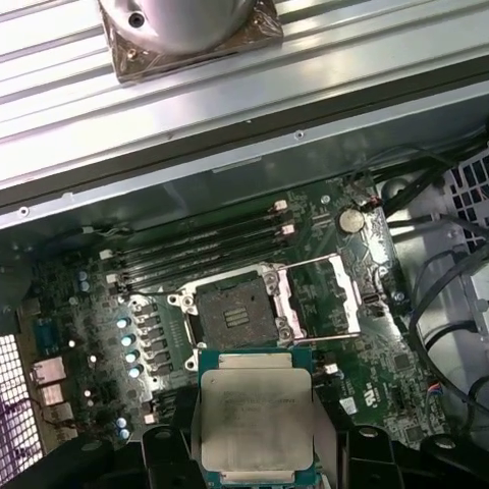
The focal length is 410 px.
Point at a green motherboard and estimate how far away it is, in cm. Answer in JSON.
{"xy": [113, 316], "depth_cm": 33.7}
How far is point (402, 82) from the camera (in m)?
0.195
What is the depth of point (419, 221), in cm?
35.3
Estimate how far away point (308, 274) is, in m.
0.337
